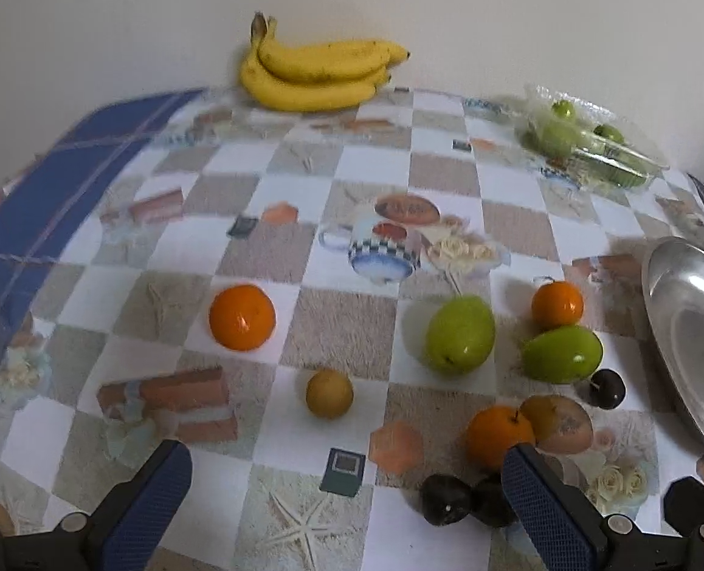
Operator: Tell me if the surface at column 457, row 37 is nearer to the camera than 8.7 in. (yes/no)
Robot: no
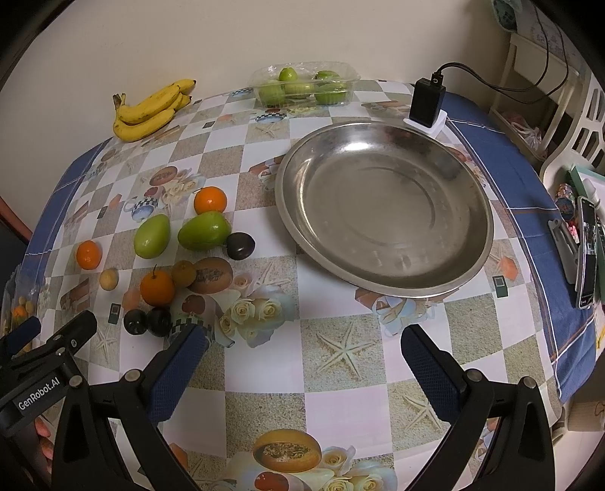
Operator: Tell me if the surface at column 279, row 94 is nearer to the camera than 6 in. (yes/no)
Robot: no
